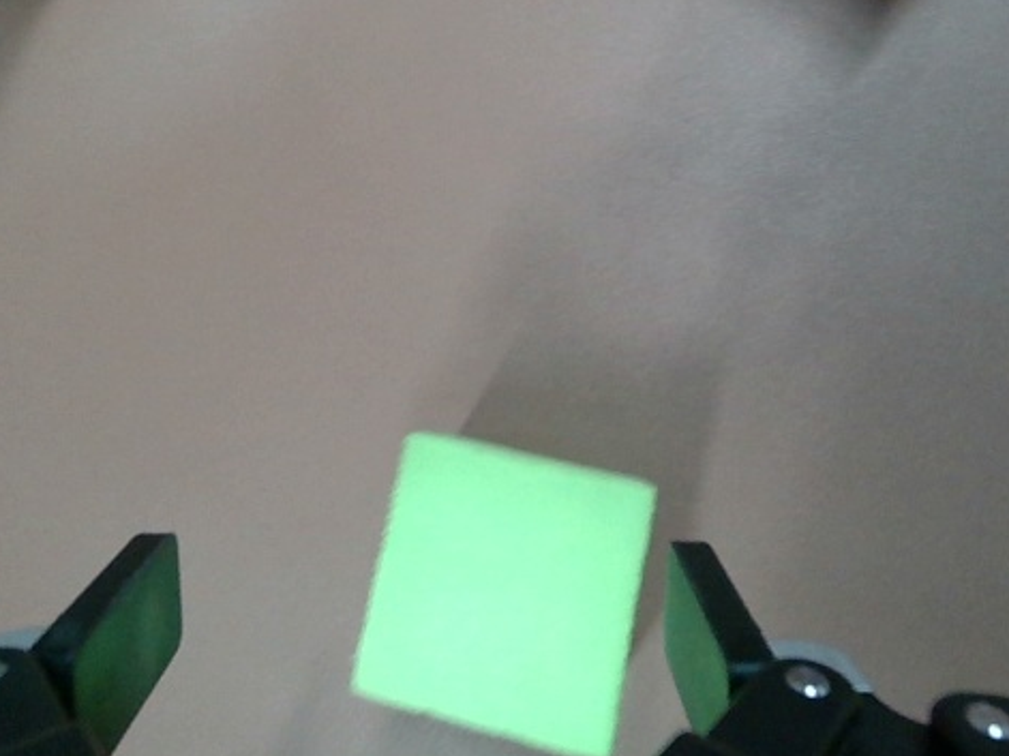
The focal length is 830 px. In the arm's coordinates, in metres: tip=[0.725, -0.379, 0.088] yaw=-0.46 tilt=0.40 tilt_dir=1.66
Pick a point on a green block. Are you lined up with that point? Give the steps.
Green block: pixel (510, 587)
Going straight down, the gripper lands at: (459, 570)
Error right in the picture ≈ 0.012 m
Error up in the picture ≈ -0.004 m
Picture right, in the arm's axes = (cos(yaw), sin(yaw)) = (cos(-0.46), sin(-0.46)) = (0.896, -0.444)
Picture up, in the arm's axes = (-sin(yaw), cos(yaw)) = (0.444, 0.896)
Move = error right × picture right + error up × picture up = 0.012 × (0.896, -0.444) + (-0.004) × (0.444, 0.896) = (0.009, -0.009) m
Goal = tip + move = (0.725, -0.379) + (0.009, -0.009) = (0.734, -0.388) m
Length of the move = √(0.009² + (-0.009)²) = 0.013 m
Lined up (within 0.02 m)? 0.013 < 0.02, so yes
